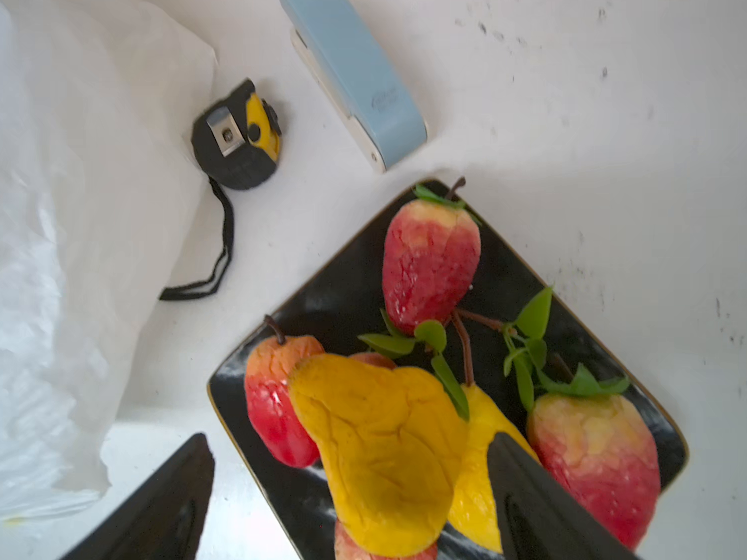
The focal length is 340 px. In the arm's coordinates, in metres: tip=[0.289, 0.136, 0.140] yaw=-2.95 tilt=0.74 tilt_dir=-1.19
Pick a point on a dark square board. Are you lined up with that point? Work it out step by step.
Dark square board: at (326, 290)
Going straight down, the gripper lands at: (362, 423)
Offset right in the image ≈ -0.031 m
Offset up in the image ≈ 0.064 m
Image right, in the arm's axes = (cos(yaw), sin(yaw)) = (cos(-2.95), sin(-2.95)) = (-0.982, -0.190)
Image up, in the arm's axes = (-sin(yaw), cos(yaw)) = (0.190, -0.982)
Move = offset right × image right + offset up × image up = -0.031 × (-0.982, -0.190) + 0.064 × (0.190, -0.982) = (0.043, -0.057) m
Goal = tip + move = (0.289, 0.136) + (0.043, -0.057) = (0.332, 0.079) m
Distance to move = √(0.043² + (-0.057)²) = 0.071 m
Lined up (within 0.02 m)? 0.071 ≥ 0.02, so no
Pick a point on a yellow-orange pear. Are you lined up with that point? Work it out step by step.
Yellow-orange pear: at (377, 446)
Going straight down, the gripper lands at: (362, 423)
Offset right in the image ≈ 0.006 m
Offset up in the image ≈ -0.007 m
Image right, in the arm's axes = (cos(yaw), sin(yaw)) = (cos(-2.95), sin(-2.95)) = (-0.982, -0.190)
Image up, in the arm's axes = (-sin(yaw), cos(yaw)) = (0.190, -0.982)
Move = offset right × image right + offset up × image up = 0.006 × (-0.982, -0.190) + (-0.007) × (0.190, -0.982) = (-0.007, 0.006) m
Goal = tip + move = (0.289, 0.136) + (-0.007, 0.006) = (0.282, 0.142) m
Distance to move = √((-0.007)² + 0.006²) = 0.009 m
Lined up (within 0.02 m)? 0.009 < 0.02, so yes
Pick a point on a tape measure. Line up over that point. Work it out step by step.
Tape measure: at (237, 136)
Going straight down, the gripper lands at: (362, 423)
Offset right in the image ≈ -0.094 m
Offset up in the image ≈ 0.168 m
Image right, in the arm's axes = (cos(yaw), sin(yaw)) = (cos(-2.95), sin(-2.95)) = (-0.982, -0.190)
Image up, in the arm's axes = (-sin(yaw), cos(yaw)) = (0.190, -0.982)
Move = offset right × image right + offset up × image up = -0.094 × (-0.982, -0.190) + 0.168 × (0.190, -0.982) = (0.124, -0.147) m
Goal = tip + move = (0.289, 0.136) + (0.124, -0.147) = (0.413, -0.011) m
Distance to move = √(0.124² + (-0.147)²) = 0.192 m
Lined up before moving (within 0.02 m)? 0.192 ≥ 0.02, so no
